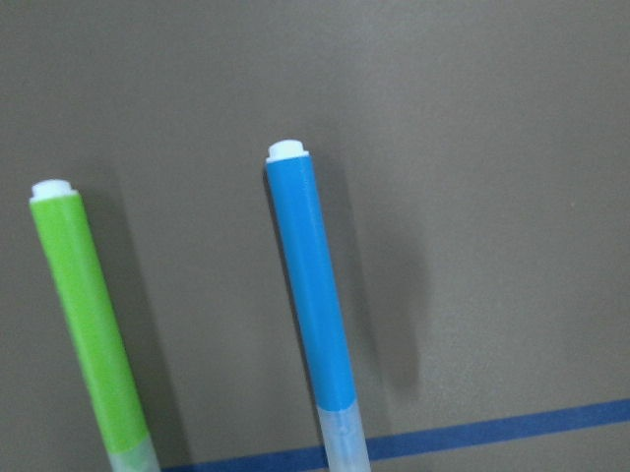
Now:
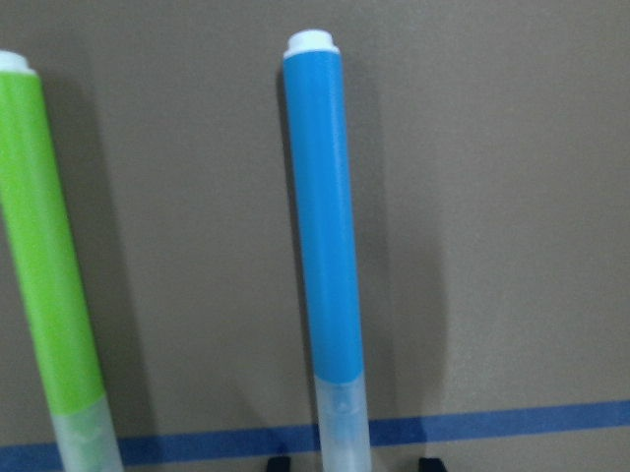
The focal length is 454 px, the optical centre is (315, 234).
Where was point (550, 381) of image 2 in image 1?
[518, 394]
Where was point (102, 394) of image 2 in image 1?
[148, 435]
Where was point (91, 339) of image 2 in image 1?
[135, 392]
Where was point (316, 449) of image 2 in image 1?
[325, 466]
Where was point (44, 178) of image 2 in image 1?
[91, 272]
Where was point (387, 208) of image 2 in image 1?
[362, 265]
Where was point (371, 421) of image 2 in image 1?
[368, 439]
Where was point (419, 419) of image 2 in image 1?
[409, 434]
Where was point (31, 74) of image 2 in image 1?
[74, 193]
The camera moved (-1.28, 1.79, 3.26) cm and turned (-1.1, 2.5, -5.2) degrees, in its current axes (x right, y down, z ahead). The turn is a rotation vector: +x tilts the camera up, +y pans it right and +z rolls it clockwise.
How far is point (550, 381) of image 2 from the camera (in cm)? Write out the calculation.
In image 1: (518, 394)
Lens distortion: small
Without the rotation = (518, 394) rotated by (1.1, -2.5, 5.2) degrees = (479, 398)
Disparity in x = 479 − 550 = -71 px
Pixels from centre = 479 − 315 = 164 px
Depth = (focal length × move right − pixels from centre × move ahead) ÷ disparity = (454 × (-1.28) − 164 × 3.26) ÷ (-71) = (-581.12 − 534.64) ÷ (-71) = -1115.76 ÷ (-71) = 15.7 cm
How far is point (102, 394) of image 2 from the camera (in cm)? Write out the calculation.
In image 1: (148, 435)
Lens distortion: small
Without the rotation = (148, 435) rotated by (1.1, -2.5, 5.2) degrees = (109, 411)
Disparity in y = 411 − 394 = 17 px
Pixels from centre = 411 − 234 = 177 px
Depth = (focal length × move down − pixels from centre × move ahead) ÷ disparity = (454 × 1.79 − 177 × 3.26) ÷ 17 = (812.66 − 577.02) ÷ 17 = 235.64 ÷ 17 = 13.9 cm
